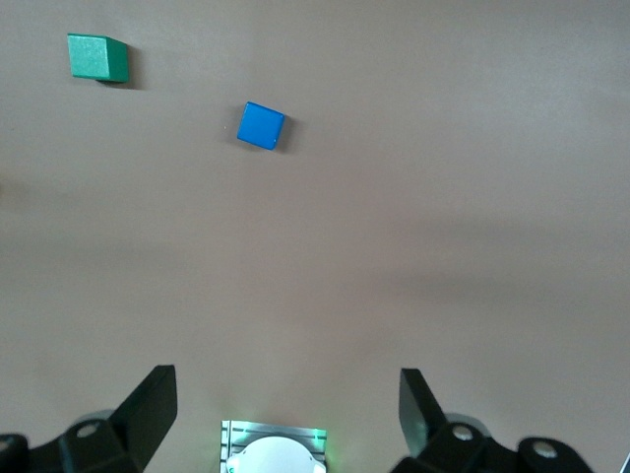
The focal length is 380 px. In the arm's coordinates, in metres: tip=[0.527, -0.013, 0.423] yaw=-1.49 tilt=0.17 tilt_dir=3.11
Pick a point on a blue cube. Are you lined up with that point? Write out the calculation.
Blue cube: at (261, 126)
Spot straight below the gripper: (312, 199)
Gap right in the picture ≈ -0.064 m
Gap up in the picture ≈ 0.105 m
Picture right, in the arm's axes = (cos(yaw), sin(yaw)) = (cos(-1.49), sin(-1.49)) = (0.081, -0.997)
Picture up, in the arm's axes = (-sin(yaw), cos(yaw)) = (0.997, 0.081)
Move = gap right × picture right + gap up × picture up = -0.064 × (0.081, -0.997) + 0.105 × (0.997, 0.081) = (0.100, 0.072) m
New position = tip + move = (0.527, -0.013) + (0.100, 0.072) = (0.627, 0.059) m
Length of the move = √(0.100² + 0.072²) = 0.123 m
Lined up (within 0.02 m)? 0.123 ≥ 0.02, so no
